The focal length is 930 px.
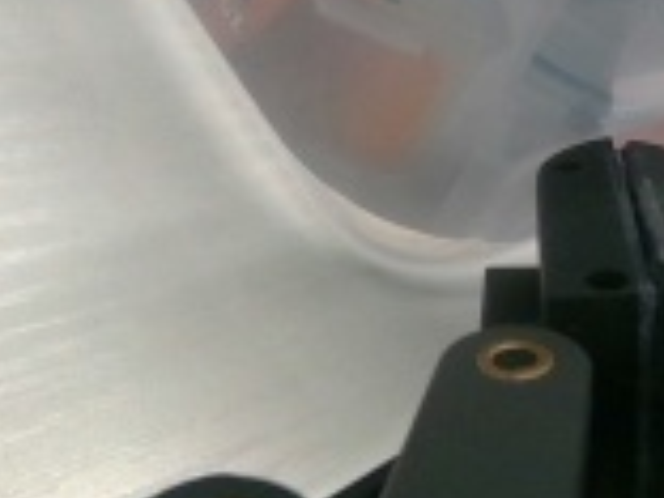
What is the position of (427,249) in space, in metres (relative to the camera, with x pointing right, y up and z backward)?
(0.013, 0.000, -0.120)

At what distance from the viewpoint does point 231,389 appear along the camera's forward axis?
10.5 cm

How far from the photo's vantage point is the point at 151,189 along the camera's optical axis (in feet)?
0.386

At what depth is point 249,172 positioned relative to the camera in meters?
0.123

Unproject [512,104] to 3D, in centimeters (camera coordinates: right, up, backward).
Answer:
(1.9, 1.5, -9.5)

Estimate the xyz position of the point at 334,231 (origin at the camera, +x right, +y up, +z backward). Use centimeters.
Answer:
(0.1, 0.2, -12.2)

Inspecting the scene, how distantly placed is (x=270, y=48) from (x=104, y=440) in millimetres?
51

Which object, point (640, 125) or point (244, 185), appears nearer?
point (640, 125)

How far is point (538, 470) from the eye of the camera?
0.060 meters

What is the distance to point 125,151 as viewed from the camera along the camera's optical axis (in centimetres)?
12.0

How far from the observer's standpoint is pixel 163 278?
0.112m

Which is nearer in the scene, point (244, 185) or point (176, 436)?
point (176, 436)

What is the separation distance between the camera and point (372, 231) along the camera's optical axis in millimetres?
123

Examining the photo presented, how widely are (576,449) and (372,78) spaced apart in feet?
0.193

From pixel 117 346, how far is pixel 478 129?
4.4 centimetres

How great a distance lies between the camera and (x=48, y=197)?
11.4cm

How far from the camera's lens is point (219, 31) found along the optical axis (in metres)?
0.130
